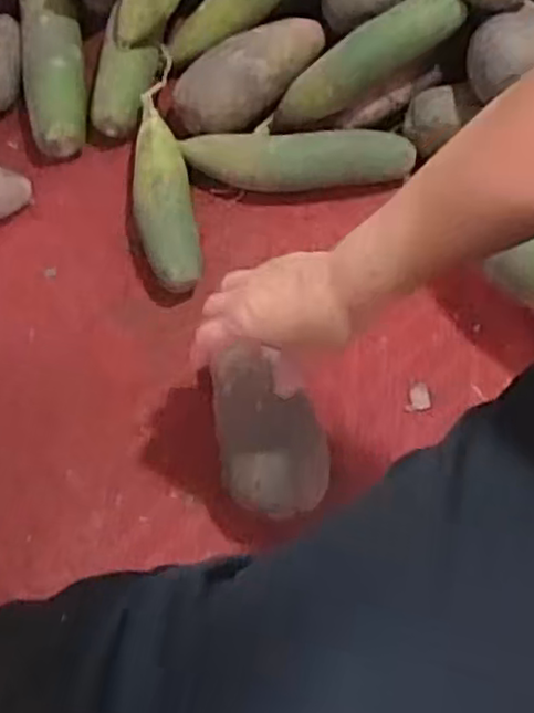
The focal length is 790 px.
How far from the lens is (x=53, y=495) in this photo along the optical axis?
0.660 meters

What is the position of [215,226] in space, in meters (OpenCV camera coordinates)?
(-0.049, -0.124, 0.732)

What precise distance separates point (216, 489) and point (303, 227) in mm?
253

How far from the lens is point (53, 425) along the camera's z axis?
2.254ft

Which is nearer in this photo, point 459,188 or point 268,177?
point 459,188

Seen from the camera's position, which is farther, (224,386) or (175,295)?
(175,295)

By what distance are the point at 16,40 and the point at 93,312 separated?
0.286 m

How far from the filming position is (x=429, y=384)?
0.690 meters

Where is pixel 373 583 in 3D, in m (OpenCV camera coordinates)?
(0.033, 0.069, 0.259)

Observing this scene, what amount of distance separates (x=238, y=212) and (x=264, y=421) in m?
0.236

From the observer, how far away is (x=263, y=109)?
72.9cm

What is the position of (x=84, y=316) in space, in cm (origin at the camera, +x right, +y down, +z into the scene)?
(-16.5, -3.8, 71.3)

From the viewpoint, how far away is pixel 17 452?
67.6 centimetres

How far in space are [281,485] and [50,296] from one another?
285 mm

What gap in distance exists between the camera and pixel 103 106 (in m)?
0.715

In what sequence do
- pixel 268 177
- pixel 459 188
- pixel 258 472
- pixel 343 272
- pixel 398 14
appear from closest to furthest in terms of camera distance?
pixel 459 188
pixel 343 272
pixel 258 472
pixel 398 14
pixel 268 177

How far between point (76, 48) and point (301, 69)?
0.228 metres

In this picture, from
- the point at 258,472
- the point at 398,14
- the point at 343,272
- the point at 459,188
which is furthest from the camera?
the point at 398,14

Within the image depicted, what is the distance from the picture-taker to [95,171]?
29.94 inches

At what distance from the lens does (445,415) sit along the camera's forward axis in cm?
67.6

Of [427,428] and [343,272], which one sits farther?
[427,428]

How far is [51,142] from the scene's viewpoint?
71.7 centimetres

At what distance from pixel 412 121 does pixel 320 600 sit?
573 mm
